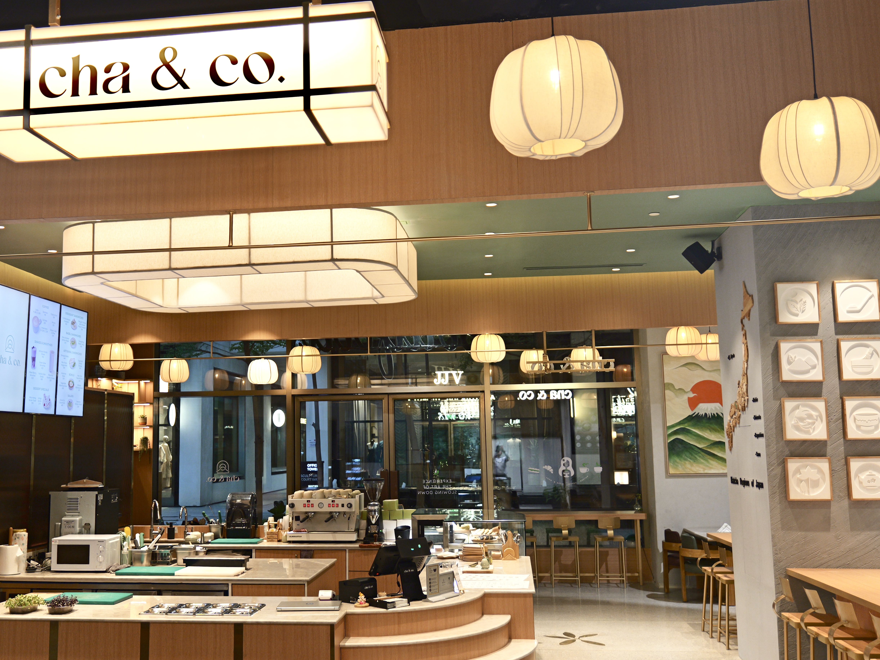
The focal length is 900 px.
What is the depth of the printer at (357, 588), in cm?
547.2
